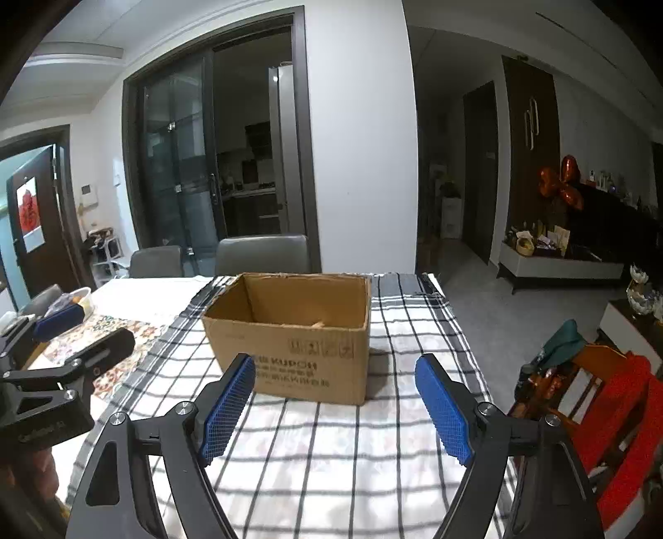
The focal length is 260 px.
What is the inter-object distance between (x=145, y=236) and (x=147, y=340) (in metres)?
1.744

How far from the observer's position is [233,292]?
42.4 cm

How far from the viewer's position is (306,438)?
0.314m

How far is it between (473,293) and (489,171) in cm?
146.5

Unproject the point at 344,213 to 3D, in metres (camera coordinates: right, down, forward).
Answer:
(0.052, -0.425, 1.463)

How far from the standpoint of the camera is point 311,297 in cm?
44.9

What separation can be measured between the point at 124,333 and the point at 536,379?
0.643 metres

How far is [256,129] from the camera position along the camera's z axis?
10.292 feet

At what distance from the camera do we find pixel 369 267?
1.611m

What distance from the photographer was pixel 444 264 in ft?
8.541

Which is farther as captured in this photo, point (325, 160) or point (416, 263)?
point (416, 263)

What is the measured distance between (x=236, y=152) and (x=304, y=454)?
4.084 metres

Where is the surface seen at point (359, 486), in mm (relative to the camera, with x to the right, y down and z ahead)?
(30, 246, 240)

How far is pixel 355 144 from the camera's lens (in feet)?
4.149

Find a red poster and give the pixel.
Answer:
(27, 214)

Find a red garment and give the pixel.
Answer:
(606, 411)

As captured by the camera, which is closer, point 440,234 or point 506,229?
point 506,229

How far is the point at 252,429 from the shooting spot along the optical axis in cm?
32.5

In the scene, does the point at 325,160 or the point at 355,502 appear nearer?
the point at 355,502
